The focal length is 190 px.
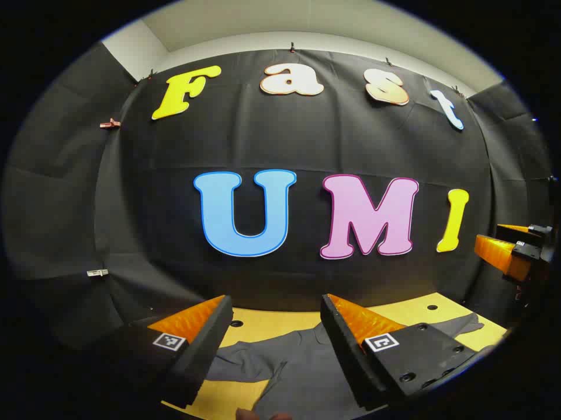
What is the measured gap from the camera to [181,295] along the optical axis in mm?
647

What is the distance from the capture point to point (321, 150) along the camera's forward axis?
0.577 m

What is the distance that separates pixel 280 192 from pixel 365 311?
508 mm

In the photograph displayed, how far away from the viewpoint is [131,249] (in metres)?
0.571

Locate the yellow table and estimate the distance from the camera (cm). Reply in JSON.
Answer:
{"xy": [418, 312], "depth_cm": 52.4}

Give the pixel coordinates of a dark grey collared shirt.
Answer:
[301, 361]

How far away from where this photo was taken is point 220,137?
0.576m

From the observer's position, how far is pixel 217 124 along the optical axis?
574mm

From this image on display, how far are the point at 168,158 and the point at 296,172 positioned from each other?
0.467m

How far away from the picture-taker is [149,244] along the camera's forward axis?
1.988ft

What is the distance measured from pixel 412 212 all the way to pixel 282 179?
491 millimetres

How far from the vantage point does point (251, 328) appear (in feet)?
1.795

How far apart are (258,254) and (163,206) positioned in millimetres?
399

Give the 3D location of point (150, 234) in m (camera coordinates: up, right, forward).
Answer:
(-0.107, -0.511, 0.602)

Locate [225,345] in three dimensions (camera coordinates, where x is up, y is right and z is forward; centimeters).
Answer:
(-48.8, -17.5, 42.7)

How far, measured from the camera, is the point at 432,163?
0.542 m
